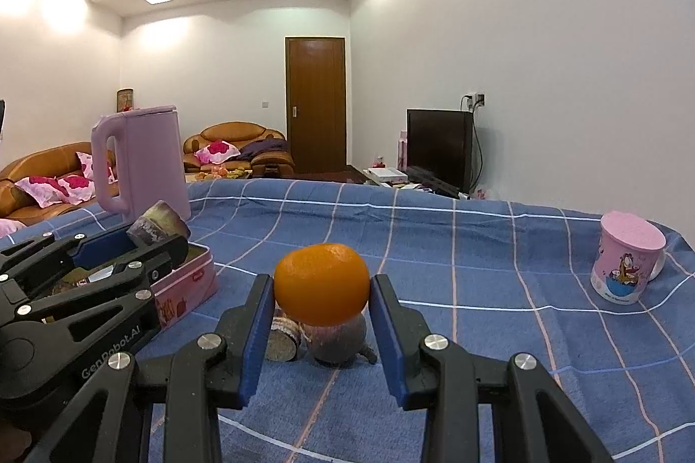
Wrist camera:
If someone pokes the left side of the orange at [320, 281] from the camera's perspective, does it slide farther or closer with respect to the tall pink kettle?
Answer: farther
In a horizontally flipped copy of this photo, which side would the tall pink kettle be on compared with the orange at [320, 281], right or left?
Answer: right
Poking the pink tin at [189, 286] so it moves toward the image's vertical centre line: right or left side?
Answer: left
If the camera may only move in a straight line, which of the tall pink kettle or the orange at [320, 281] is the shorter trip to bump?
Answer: the orange
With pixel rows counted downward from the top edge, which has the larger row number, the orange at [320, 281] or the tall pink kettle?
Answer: the orange
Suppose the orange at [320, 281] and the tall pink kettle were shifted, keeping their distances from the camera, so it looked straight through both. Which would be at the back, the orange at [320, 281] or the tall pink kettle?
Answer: the tall pink kettle
